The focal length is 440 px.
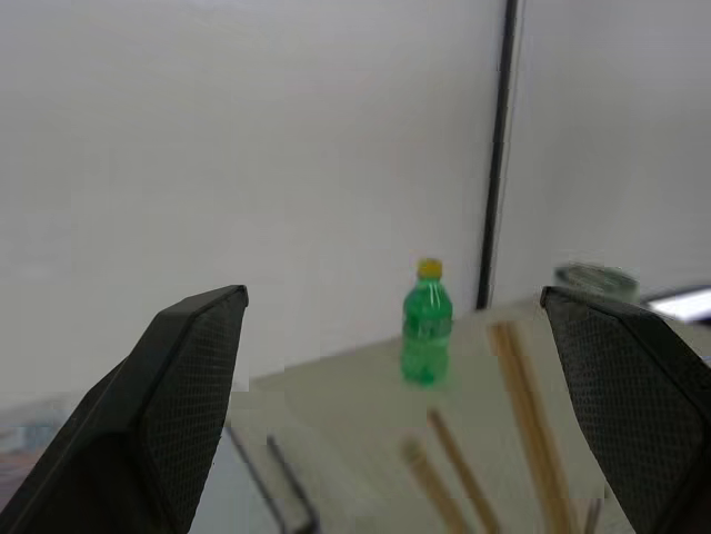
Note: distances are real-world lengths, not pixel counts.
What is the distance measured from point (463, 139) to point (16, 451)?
77.0 cm

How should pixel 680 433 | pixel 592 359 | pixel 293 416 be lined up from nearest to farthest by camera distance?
pixel 680 433, pixel 592 359, pixel 293 416

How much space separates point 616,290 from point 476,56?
468mm

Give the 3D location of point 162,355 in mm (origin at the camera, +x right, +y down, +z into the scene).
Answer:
(-30, 13, 67)

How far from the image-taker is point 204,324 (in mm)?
78

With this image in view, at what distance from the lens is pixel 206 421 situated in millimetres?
77

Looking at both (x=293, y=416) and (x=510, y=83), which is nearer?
(x=293, y=416)

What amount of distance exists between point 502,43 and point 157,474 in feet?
2.901

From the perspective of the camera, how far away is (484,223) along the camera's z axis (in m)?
0.872

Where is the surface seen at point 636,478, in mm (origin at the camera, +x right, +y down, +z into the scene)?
(46, 35, 71)

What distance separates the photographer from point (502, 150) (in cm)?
82.3

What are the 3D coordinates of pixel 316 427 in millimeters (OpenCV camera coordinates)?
(-46, 182, 497)

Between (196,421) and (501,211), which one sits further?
(501,211)

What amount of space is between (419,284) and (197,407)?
18.02 inches

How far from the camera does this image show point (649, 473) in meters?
0.068

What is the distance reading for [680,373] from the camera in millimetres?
64

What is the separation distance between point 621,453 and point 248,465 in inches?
16.60

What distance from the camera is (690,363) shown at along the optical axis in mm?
66

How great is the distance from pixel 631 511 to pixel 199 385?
75 mm

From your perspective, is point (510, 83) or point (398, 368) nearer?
point (398, 368)

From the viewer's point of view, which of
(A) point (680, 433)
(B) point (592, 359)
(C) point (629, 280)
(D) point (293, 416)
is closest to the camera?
(A) point (680, 433)

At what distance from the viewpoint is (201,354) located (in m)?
0.076

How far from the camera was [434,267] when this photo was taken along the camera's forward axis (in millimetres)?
506
